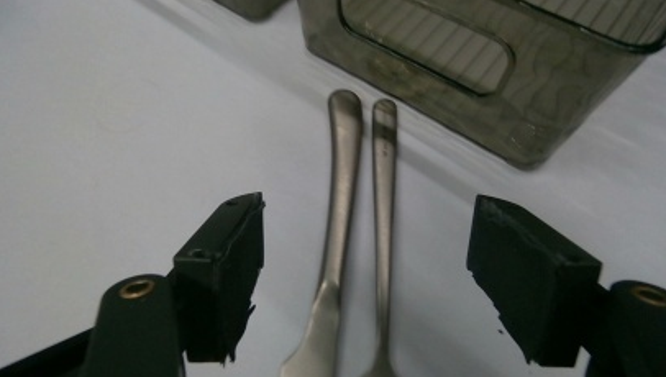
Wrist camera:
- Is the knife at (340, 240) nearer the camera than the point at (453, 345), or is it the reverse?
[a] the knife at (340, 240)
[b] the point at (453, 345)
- [b] the point at (453, 345)
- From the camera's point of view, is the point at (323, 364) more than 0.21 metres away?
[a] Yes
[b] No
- [b] No
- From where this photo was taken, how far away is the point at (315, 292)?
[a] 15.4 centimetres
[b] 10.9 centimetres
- [a] 15.4 centimetres
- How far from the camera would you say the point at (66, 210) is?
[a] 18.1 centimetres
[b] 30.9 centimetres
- [a] 18.1 centimetres
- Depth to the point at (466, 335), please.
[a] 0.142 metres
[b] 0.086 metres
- [a] 0.142 metres
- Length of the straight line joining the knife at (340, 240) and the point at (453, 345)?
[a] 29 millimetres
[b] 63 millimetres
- [b] 63 millimetres
